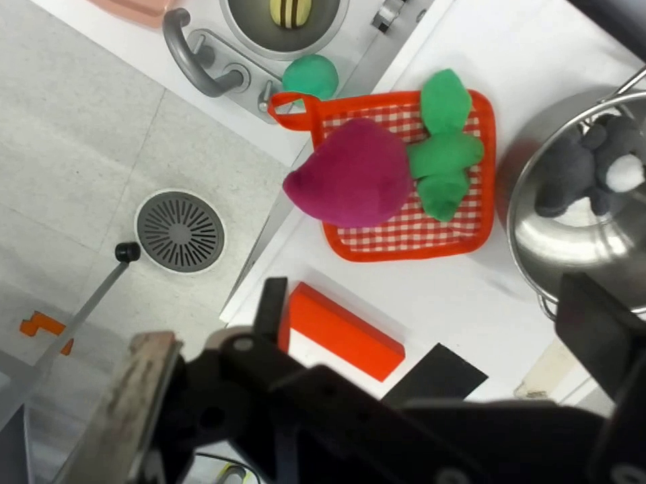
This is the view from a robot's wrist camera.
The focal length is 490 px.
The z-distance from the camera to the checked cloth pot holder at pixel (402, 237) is 32.5 cm.
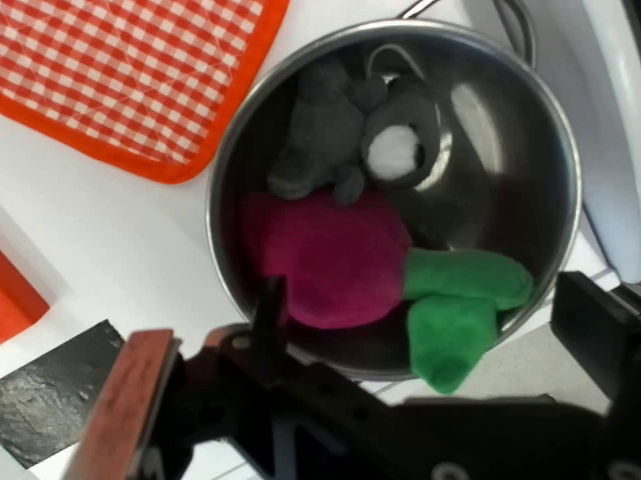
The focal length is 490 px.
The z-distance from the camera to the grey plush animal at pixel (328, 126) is 17.7 cm.
